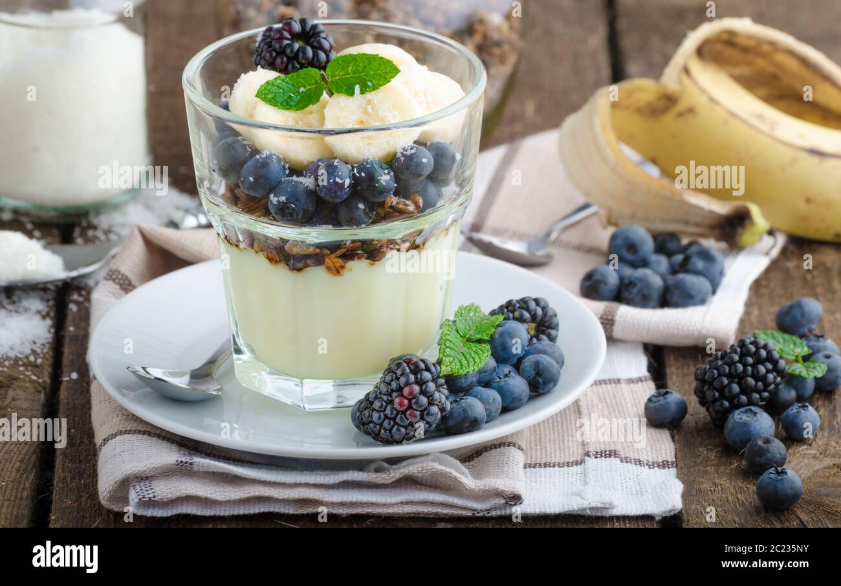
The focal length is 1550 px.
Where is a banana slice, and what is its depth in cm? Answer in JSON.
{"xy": [371, 116], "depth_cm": 47.6}
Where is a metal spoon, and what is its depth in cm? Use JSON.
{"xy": [528, 247], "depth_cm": 65.7}
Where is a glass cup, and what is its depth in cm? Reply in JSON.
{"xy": [321, 263], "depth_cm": 48.7}
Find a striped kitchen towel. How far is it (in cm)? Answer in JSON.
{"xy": [454, 480], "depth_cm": 47.2}
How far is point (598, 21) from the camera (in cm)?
89.2
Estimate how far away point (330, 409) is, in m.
0.510
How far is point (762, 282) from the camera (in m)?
0.639
